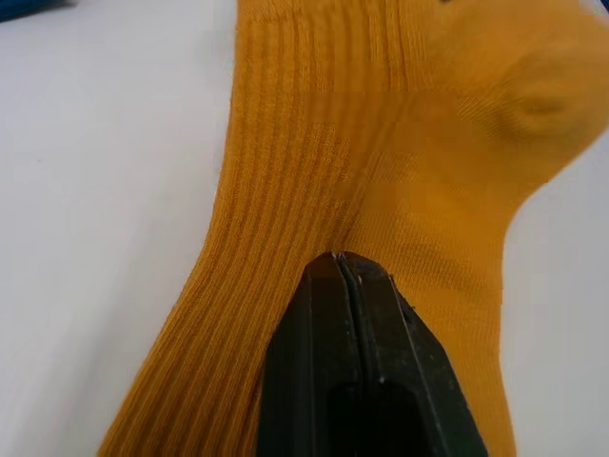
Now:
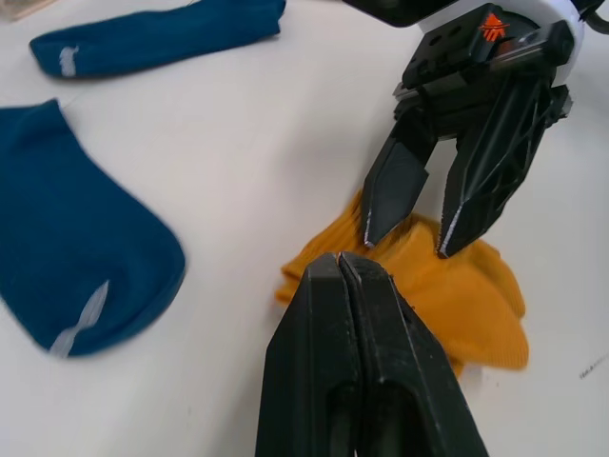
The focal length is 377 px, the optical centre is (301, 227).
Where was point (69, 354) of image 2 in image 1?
out of view
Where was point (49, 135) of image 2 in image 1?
out of view
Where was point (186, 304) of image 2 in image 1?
out of view
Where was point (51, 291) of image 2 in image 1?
out of view
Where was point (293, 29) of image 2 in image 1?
out of view
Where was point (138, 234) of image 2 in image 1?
out of view
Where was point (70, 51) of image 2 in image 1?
out of view
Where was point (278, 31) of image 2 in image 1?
out of view
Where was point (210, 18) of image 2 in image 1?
out of view
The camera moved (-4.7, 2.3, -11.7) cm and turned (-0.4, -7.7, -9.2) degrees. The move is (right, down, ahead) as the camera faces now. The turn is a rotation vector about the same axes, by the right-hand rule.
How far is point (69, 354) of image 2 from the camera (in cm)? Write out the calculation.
Same point in image 1: out of view, so can't triangulate
Estimated depth ~ 15.8 cm
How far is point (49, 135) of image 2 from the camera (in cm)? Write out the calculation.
Same point in image 1: out of view, so can't triangulate
Estimated depth ~ 23.8 cm
